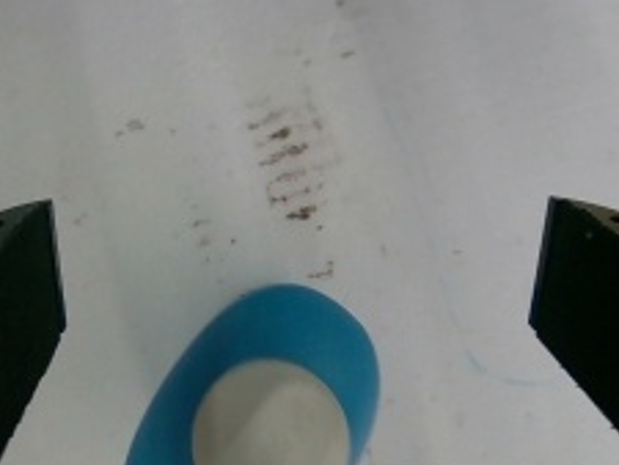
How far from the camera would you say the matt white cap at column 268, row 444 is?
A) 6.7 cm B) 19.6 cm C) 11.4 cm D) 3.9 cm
C

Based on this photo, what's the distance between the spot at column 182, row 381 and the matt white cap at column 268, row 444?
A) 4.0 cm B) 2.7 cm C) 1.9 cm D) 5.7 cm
A

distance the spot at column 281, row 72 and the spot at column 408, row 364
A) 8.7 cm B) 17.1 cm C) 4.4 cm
B

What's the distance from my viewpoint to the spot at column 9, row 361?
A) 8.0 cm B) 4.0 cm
A

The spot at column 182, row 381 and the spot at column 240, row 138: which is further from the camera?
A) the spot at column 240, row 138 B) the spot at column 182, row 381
A

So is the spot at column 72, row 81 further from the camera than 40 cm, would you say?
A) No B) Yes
A

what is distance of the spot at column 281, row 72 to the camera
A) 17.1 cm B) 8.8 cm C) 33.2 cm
C

